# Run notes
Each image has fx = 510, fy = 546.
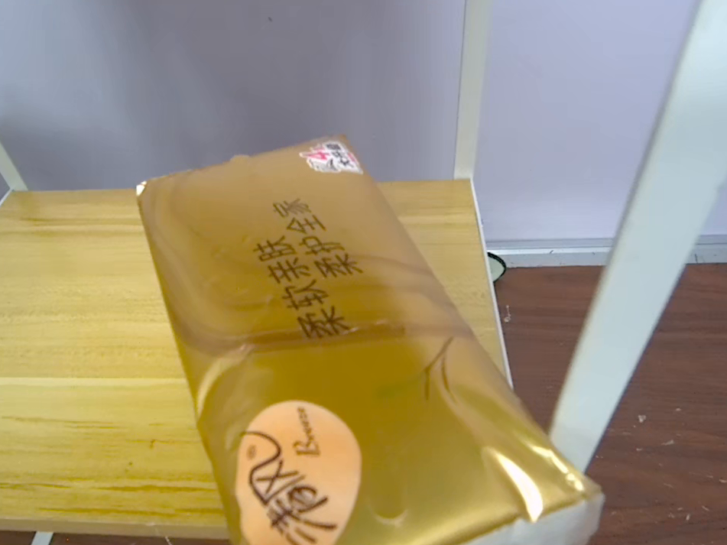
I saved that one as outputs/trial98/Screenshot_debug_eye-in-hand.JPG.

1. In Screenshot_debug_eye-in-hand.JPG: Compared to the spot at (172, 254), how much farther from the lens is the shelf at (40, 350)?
7.5 cm
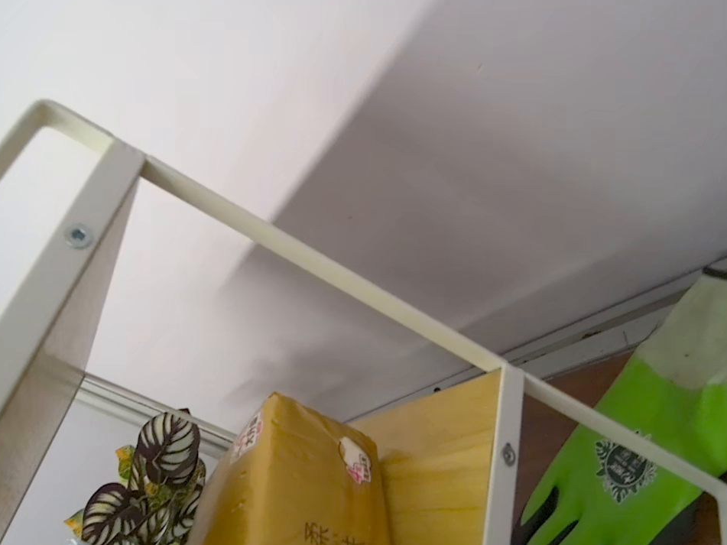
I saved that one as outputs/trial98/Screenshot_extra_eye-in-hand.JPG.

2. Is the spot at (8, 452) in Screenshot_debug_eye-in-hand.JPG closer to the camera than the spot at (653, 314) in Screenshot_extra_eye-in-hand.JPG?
Yes
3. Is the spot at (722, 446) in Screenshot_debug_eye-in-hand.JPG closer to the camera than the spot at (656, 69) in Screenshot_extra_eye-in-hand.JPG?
No
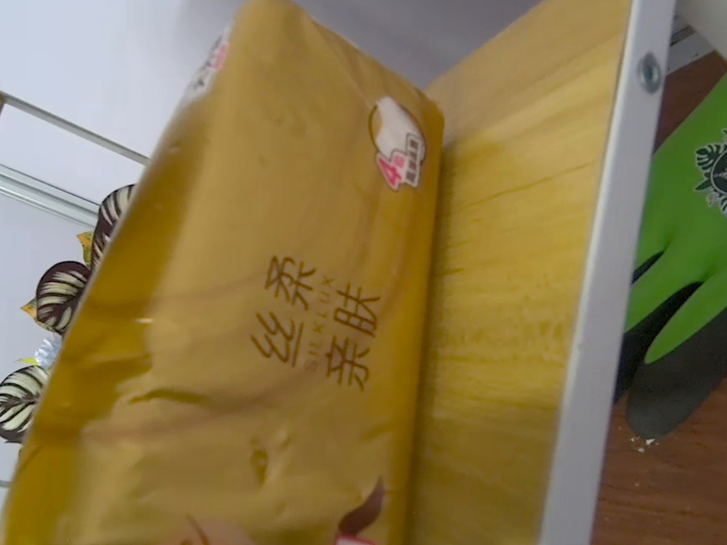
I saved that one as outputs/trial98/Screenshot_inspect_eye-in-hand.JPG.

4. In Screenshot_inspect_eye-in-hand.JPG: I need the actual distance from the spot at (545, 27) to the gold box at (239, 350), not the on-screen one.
9.7 cm
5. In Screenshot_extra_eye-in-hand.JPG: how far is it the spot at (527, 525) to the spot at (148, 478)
33.8 cm
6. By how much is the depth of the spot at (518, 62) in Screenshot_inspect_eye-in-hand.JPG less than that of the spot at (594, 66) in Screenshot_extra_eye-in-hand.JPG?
15.2 cm
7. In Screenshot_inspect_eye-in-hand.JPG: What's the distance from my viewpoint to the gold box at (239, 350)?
9.5 cm
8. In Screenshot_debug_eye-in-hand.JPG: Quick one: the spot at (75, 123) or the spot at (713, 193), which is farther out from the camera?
The spot at (75, 123)
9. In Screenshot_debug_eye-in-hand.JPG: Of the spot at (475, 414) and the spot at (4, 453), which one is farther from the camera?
The spot at (4, 453)
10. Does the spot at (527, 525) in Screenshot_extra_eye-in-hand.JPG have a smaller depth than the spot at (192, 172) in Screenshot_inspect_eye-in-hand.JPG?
No
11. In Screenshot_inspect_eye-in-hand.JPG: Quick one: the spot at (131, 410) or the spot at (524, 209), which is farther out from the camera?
The spot at (524, 209)
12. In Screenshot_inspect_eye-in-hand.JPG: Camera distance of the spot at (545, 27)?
12.6 cm
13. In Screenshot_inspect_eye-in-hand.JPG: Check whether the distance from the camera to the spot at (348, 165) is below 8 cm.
No
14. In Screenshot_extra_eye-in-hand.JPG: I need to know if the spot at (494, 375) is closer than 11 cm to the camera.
No
